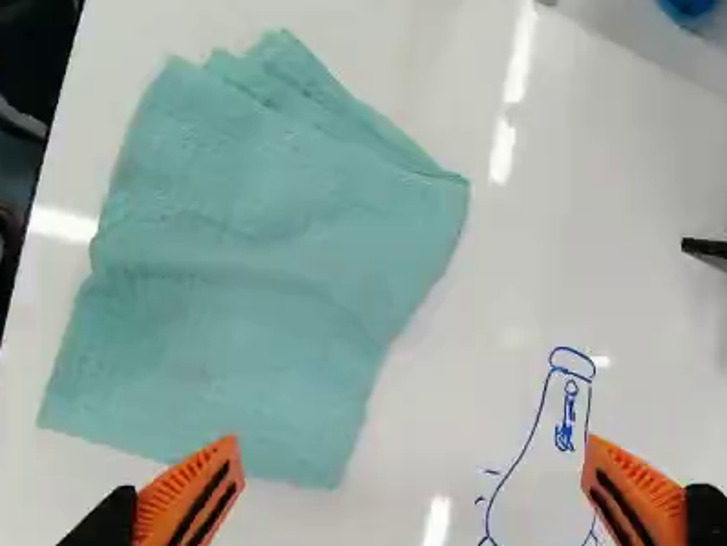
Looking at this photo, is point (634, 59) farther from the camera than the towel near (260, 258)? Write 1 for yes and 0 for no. 1
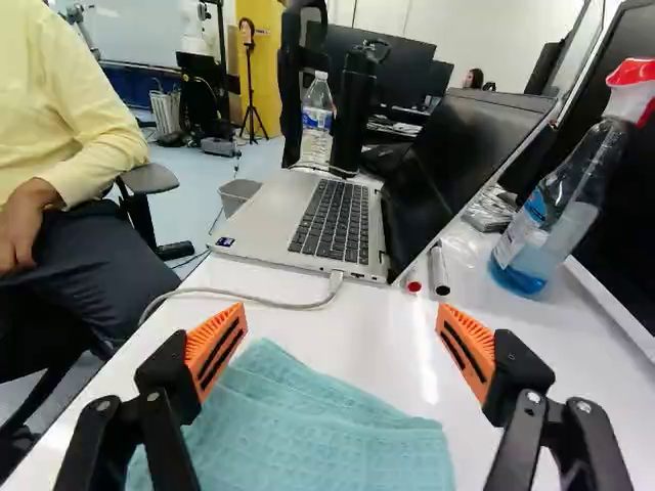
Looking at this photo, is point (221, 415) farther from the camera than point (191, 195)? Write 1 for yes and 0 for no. 0
